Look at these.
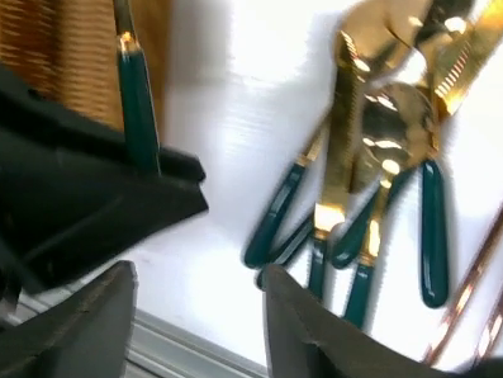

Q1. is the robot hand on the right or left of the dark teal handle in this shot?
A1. left

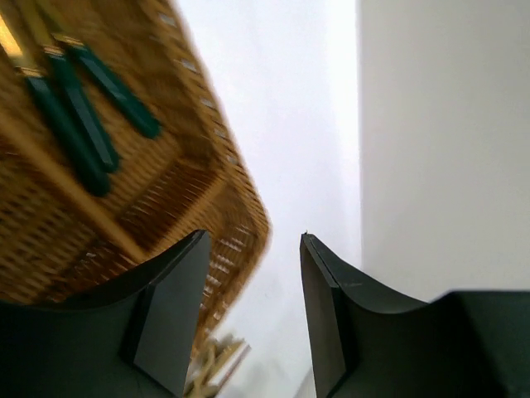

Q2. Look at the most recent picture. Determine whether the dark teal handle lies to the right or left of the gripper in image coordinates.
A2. left

